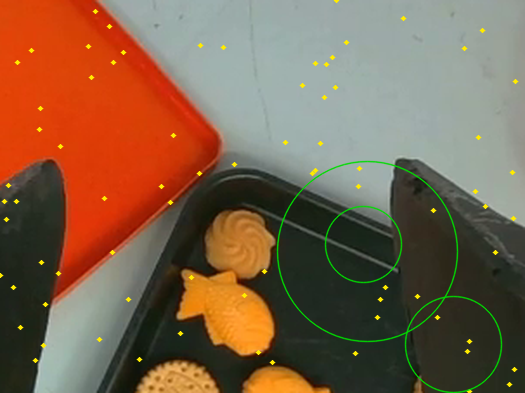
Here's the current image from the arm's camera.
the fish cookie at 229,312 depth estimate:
419 millimetres
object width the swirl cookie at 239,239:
40 millimetres
